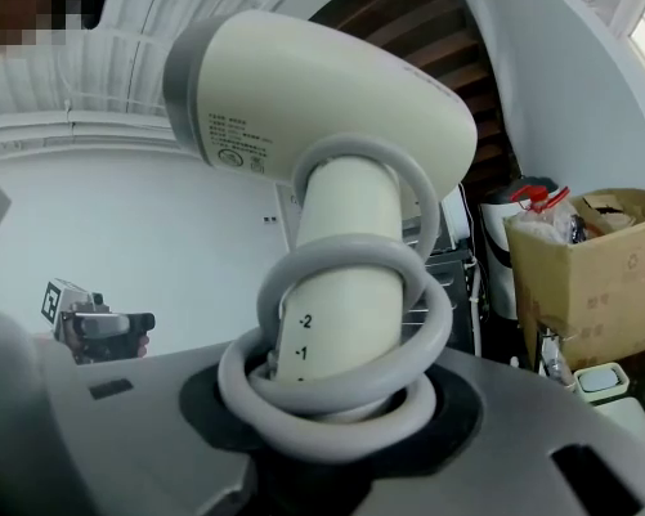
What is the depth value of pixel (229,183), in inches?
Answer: 80.1
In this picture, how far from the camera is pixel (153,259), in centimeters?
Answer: 140.8
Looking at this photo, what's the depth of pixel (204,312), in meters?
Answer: 1.671
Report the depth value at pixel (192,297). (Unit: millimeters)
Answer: 1619
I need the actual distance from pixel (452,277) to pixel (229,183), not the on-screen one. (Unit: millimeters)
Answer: 2293
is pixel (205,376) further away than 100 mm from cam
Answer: no
